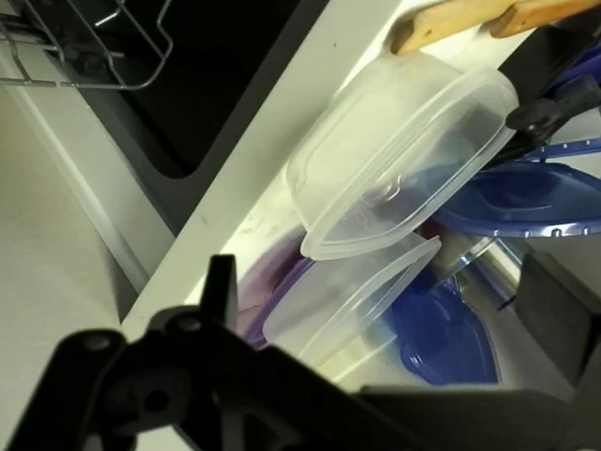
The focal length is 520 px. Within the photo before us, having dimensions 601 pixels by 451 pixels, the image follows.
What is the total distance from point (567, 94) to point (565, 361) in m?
0.331

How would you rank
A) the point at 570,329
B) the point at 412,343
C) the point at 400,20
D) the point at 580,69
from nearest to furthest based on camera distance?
the point at 570,329, the point at 400,20, the point at 580,69, the point at 412,343

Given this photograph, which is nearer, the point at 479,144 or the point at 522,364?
the point at 479,144

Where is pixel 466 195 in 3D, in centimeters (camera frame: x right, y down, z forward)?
(14.4, -2.6, 45.8)

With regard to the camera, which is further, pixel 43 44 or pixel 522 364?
pixel 522 364

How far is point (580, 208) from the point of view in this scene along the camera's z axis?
1.429 feet

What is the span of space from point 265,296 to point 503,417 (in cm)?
39.3

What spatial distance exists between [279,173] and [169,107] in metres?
0.205

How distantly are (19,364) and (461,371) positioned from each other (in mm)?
462

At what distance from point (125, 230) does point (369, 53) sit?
31.4 centimetres

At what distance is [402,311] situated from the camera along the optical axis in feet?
2.022

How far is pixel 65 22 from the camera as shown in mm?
449

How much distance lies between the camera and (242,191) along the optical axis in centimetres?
34.1

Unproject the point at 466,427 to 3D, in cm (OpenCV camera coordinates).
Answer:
(2.7, 3.4, 8.8)

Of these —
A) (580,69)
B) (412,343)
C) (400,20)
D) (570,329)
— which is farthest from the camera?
(412,343)

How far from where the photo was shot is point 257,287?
17.56 inches

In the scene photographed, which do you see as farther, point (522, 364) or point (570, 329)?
point (522, 364)

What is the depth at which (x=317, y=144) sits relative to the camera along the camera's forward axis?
0.962ft

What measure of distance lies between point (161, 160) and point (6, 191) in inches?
5.82

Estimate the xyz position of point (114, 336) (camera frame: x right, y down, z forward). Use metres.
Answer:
(-0.039, 0.023, 0.109)

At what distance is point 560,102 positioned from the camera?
407mm

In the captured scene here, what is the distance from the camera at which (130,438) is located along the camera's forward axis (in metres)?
0.113

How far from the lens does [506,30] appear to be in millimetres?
335
